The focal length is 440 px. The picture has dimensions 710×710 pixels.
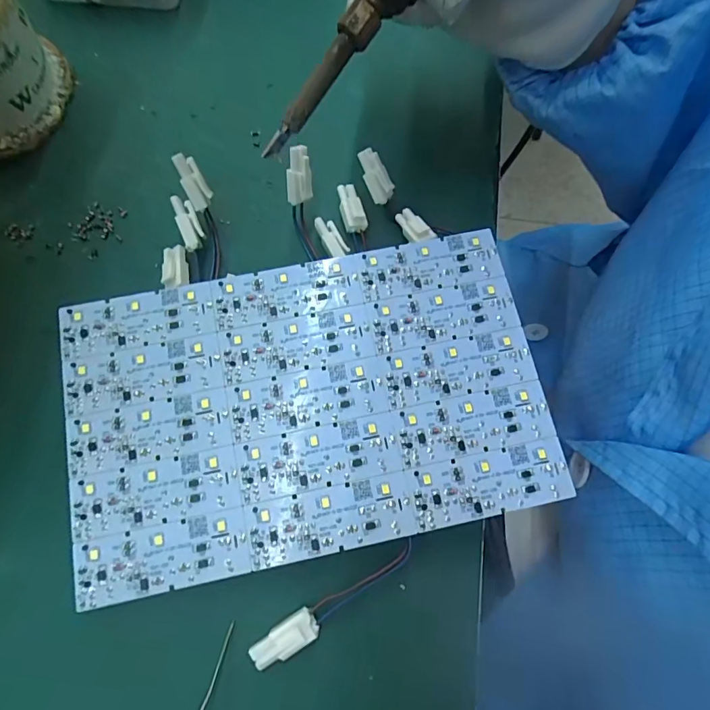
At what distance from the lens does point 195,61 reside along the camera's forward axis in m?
0.27

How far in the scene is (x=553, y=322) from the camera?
35.4 cm

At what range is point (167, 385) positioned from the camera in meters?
0.18

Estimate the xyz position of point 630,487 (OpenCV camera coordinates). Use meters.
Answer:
(0.110, 0.053, 0.177)

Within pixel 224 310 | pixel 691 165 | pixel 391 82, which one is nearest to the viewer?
pixel 224 310

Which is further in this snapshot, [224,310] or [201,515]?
[224,310]

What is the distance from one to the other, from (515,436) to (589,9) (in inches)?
7.27

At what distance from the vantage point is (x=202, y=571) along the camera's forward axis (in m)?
0.17

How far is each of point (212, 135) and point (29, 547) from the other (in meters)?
0.23

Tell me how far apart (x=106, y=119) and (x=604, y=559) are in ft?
1.11

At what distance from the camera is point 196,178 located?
20.9 cm

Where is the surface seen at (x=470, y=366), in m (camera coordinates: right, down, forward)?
(0.048, 0.005, 0.187)

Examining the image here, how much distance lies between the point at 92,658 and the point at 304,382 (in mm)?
154

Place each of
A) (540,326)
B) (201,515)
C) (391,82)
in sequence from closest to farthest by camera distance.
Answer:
1. (201,515)
2. (391,82)
3. (540,326)

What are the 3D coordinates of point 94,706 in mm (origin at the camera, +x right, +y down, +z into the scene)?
(-107, 144, 182)

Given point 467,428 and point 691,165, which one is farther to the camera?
point 691,165

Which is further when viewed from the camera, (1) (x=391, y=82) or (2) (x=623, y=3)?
(1) (x=391, y=82)

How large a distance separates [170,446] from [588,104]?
0.24 metres

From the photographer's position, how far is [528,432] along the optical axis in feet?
0.59

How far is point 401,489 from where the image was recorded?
6.86 inches

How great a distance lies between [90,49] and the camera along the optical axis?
0.877 feet

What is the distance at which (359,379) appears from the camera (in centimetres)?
18.5

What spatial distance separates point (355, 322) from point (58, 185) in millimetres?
177
